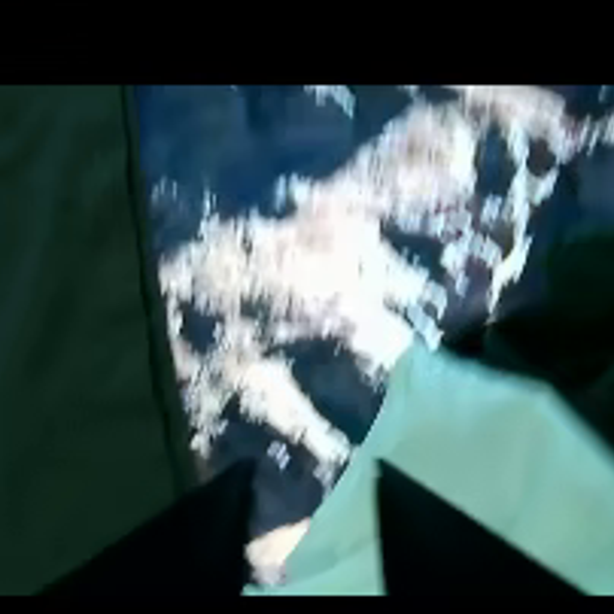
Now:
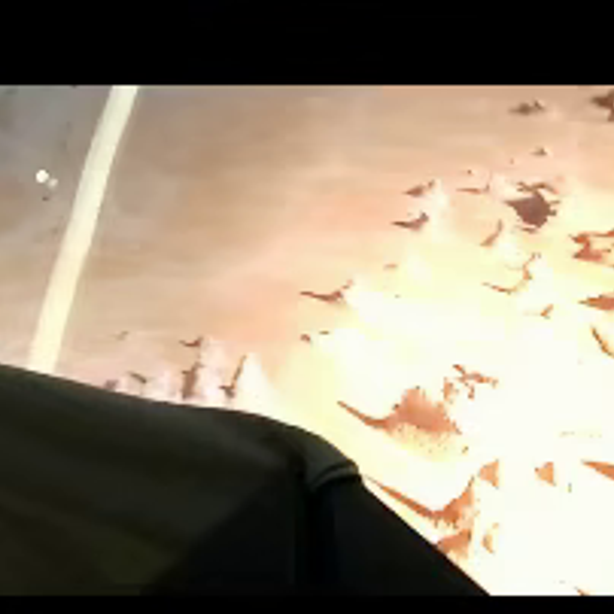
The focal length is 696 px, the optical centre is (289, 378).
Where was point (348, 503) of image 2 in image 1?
on the gripper
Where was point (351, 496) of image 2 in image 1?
on the gripper
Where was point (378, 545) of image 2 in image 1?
on the gripper
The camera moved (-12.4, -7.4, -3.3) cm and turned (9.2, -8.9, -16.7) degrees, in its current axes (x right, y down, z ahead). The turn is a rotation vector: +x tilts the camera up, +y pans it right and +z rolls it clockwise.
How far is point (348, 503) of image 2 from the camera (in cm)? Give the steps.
In image 1: it moves with the camera, so can't triangulate
Depth ≈ 13.7 cm
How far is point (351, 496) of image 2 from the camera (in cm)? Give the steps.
In image 1: it moves with the camera, so can't triangulate
Depth ≈ 14.0 cm
